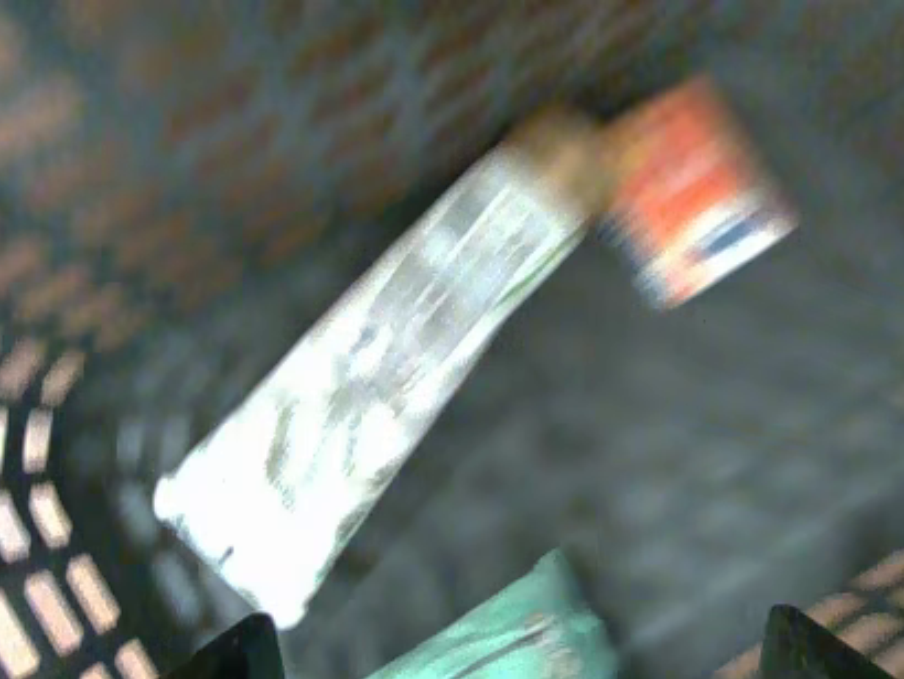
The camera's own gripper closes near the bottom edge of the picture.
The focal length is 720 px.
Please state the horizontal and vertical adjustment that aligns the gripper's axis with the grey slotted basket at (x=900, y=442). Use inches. 6.7 to the right, then 3.4 down
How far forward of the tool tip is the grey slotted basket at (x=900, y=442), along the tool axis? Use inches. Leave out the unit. 8.3
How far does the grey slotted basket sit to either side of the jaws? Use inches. 6.7 to the right
